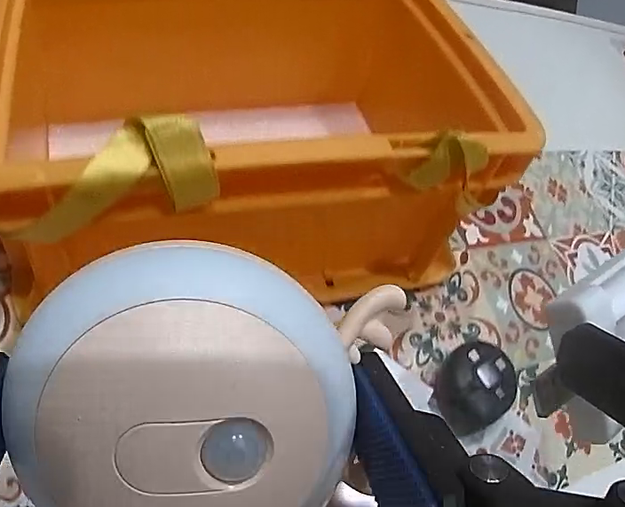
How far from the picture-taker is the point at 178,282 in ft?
0.307

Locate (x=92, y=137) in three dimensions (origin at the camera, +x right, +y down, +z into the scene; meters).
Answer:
(-0.161, -0.086, 0.375)

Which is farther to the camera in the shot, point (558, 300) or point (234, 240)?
point (234, 240)

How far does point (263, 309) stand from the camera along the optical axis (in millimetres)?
96

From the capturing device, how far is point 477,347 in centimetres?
34.2

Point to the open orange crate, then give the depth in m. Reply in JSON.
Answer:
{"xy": [240, 114], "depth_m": 0.421}

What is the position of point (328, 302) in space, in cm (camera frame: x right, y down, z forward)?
(1.0, 3.1, 34.7)

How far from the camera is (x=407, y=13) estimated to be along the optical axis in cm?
35.8

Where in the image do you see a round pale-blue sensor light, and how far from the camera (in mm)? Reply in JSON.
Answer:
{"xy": [182, 407], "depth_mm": 88}

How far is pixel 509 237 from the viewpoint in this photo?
43.7 centimetres

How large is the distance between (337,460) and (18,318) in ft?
0.886

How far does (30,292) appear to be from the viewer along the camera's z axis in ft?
0.904

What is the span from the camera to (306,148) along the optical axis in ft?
0.749

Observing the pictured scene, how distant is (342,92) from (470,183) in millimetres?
195

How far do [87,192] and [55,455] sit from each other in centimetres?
13.3

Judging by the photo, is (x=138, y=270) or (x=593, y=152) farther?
(x=593, y=152)

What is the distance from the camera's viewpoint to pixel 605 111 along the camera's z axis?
1.991 ft

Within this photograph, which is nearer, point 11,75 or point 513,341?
point 11,75

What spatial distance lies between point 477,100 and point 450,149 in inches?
3.50
